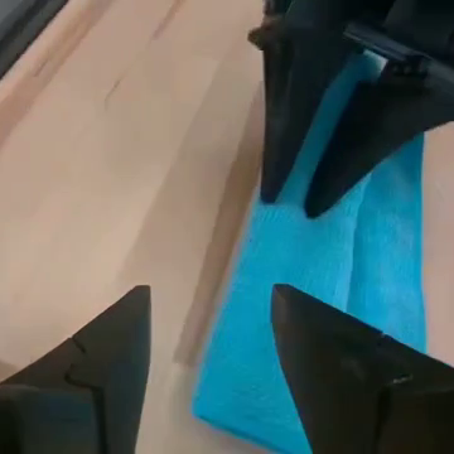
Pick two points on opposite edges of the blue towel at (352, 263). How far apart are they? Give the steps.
Actual size: about 8.8 cm
Opposite edges: (247, 229), (420, 285)
Size in the image = sqrt((420 - 247)^2 + (285 - 229)^2) = 182 px
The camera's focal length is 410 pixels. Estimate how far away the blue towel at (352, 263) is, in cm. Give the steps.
Depth = focal length * actual size / size in the image = 410 * 8.8 / 182 = 19.8 cm
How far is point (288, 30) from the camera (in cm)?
17.0
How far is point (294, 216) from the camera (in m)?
0.200
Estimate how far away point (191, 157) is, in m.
0.209
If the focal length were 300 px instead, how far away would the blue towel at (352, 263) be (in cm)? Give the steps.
Depth = focal length * actual size / size in the image = 300 * 8.8 / 182 = 14.5 cm
